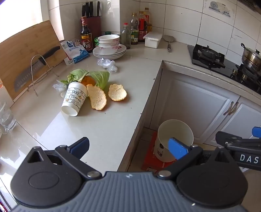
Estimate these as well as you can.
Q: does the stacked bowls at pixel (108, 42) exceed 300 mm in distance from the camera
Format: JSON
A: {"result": true}
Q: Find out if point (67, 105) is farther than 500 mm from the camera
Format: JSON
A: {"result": false}
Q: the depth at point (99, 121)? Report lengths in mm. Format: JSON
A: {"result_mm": 329}
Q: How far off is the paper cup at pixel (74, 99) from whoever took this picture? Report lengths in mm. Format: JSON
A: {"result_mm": 315}
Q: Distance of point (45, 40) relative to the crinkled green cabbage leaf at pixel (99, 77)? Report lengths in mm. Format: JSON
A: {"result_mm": 380}
